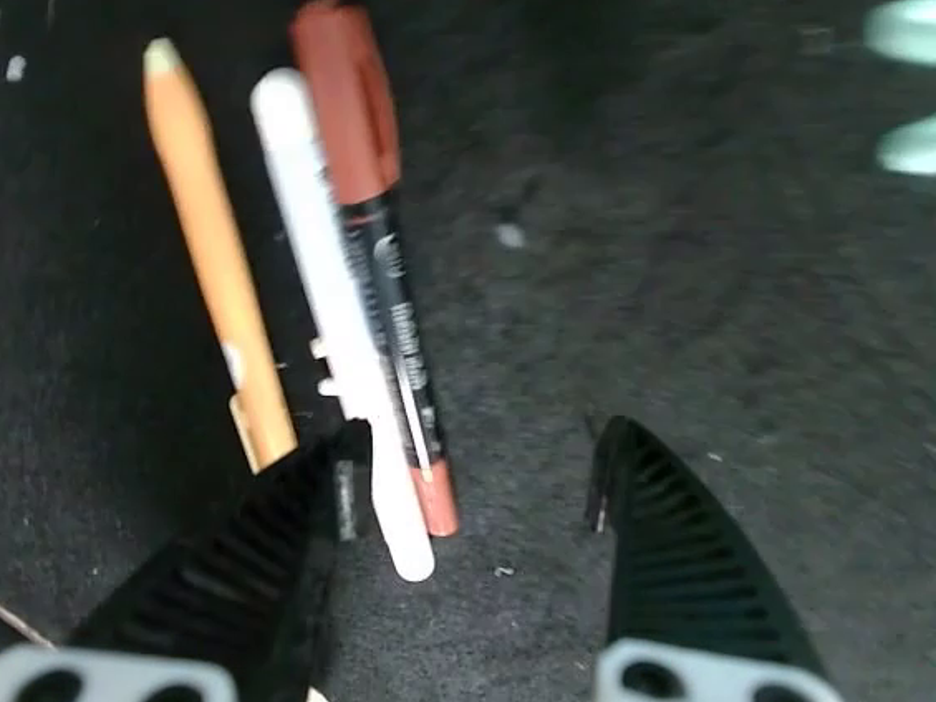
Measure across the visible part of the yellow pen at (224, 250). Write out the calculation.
Actual size ≈ 1.4 cm
Edges: (190, 260), (243, 245)
Size in pixels = sqrt((243 - 190)^2 + (260 - 245)^2) = 55 px
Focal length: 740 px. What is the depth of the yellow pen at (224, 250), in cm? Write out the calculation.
Depth = focal length * actual size / size in pixels = 740 * 1.4 / 55 = 18.8 cm
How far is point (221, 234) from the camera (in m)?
0.189
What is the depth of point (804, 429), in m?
0.213
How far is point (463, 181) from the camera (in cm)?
18.8
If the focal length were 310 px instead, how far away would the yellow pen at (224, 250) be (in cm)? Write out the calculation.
Depth = focal length * actual size / size in pixels = 310 * 1.4 / 55 = 7.9 cm
